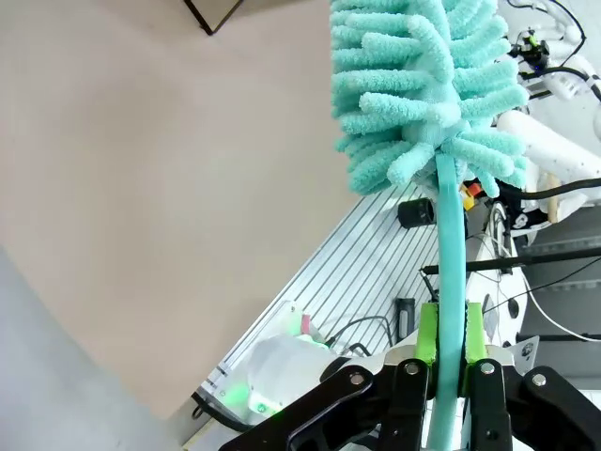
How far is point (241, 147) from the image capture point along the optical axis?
535 millimetres

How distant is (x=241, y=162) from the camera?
1.744ft

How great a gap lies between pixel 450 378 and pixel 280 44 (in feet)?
2.53

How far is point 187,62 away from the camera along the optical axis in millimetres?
456

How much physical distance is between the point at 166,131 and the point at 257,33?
1.213ft

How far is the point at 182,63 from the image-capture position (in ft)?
1.47

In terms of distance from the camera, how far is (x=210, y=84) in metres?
0.49

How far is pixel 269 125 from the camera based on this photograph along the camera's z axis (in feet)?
1.99

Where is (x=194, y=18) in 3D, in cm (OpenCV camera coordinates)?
(-19.5, -38.8, 47.5)

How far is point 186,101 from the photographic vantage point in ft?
1.47

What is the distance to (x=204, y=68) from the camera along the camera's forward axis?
48.4 centimetres

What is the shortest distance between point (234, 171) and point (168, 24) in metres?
0.27

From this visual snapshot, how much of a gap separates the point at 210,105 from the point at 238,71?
0.380ft

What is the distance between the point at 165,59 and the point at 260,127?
8.46 inches

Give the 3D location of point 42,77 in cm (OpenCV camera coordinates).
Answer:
(-30.3, -18.9, 26.8)

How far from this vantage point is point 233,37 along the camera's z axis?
1.821 ft

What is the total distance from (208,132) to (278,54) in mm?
326

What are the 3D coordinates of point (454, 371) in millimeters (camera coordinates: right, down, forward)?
(54, 47, 109)
